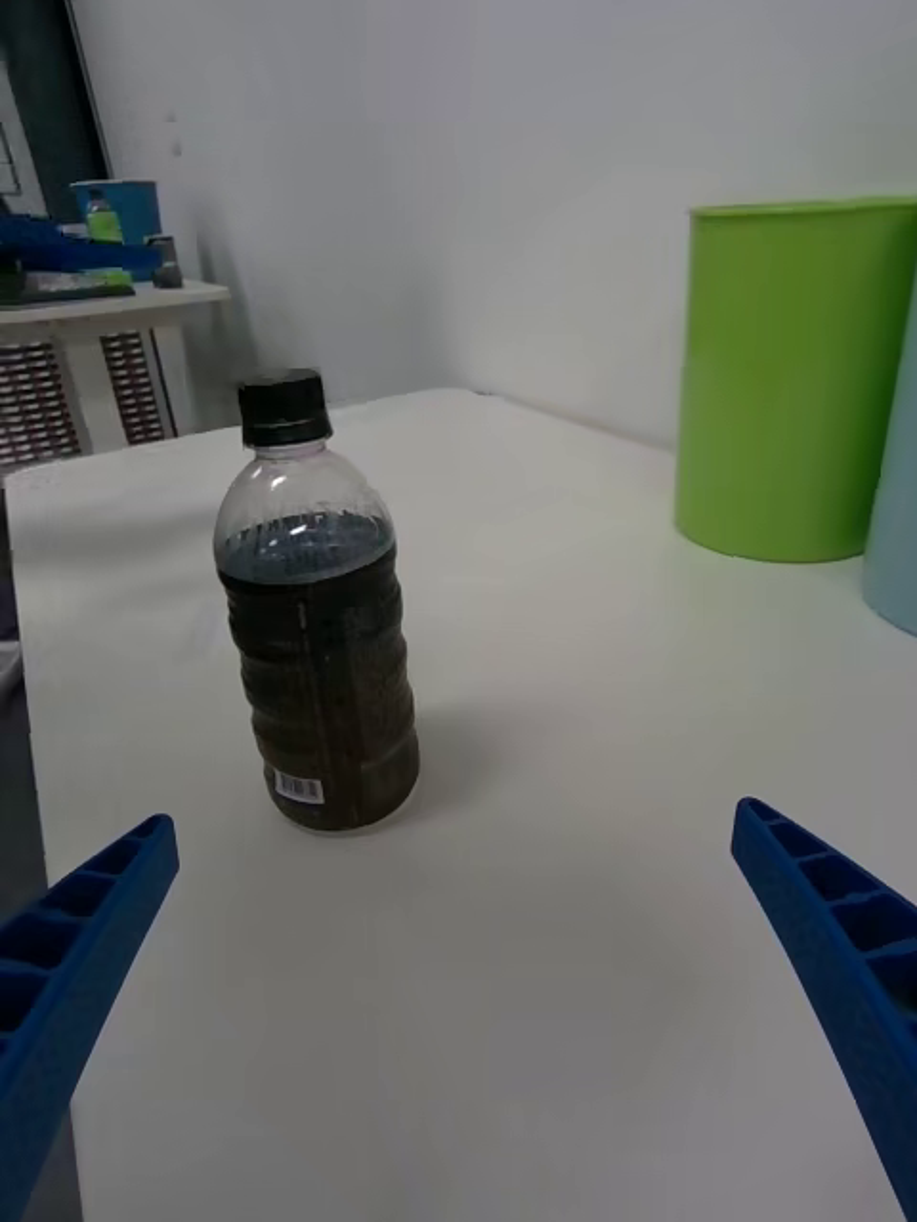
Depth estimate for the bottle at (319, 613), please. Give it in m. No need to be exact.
The range from the camera to the bottle at (319, 613) is 0.27 m.
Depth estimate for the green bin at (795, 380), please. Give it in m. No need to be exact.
The range from the camera to the green bin at (795, 380) is 0.45 m.
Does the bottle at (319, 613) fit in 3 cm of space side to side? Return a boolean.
False
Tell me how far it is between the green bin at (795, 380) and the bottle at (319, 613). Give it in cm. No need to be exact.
In the real scene, the green bin at (795, 380) and the bottle at (319, 613) are separated by 34 cm, point to point.
